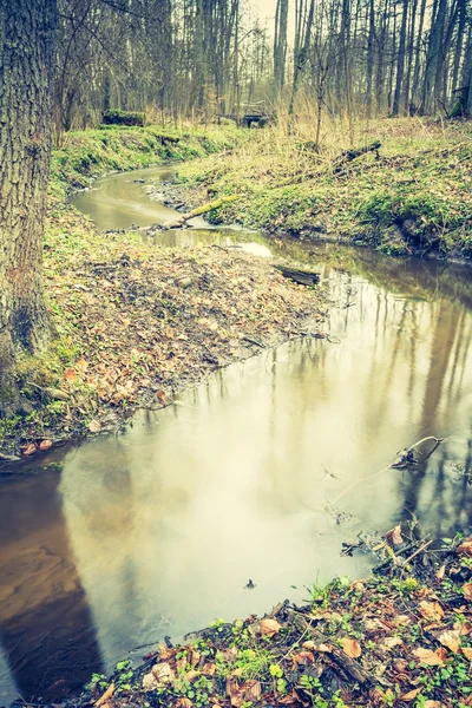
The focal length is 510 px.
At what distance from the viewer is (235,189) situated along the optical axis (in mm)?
17688

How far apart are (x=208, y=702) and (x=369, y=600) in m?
1.29

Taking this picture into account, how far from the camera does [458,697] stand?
8.22ft

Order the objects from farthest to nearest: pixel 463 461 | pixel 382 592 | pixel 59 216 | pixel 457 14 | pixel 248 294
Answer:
pixel 457 14 > pixel 59 216 > pixel 248 294 > pixel 463 461 > pixel 382 592

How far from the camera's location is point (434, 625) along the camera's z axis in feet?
9.88

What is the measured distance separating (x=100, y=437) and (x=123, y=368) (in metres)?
1.11

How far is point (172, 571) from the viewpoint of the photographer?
3.98 meters

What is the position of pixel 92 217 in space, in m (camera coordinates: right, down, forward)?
(-4.36, -4.15, 15.52)

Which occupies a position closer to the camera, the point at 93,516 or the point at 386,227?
the point at 93,516

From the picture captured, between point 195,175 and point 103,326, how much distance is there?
16.6 meters

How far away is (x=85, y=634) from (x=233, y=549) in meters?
1.29

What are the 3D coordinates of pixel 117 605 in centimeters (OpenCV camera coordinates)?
(-85, 181, 366)

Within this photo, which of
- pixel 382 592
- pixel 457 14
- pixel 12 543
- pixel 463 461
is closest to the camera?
pixel 382 592

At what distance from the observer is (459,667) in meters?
2.64

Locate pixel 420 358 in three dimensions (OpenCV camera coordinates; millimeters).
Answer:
(2780, 62, 7684)

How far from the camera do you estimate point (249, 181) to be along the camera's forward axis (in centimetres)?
1800

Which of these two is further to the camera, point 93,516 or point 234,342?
point 234,342

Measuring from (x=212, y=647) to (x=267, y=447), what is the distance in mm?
2673

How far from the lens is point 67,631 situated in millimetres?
3432

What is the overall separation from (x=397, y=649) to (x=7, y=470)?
3943 millimetres

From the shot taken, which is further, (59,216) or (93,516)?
(59,216)

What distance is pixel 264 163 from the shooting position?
1872cm

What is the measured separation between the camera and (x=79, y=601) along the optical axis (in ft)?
12.1
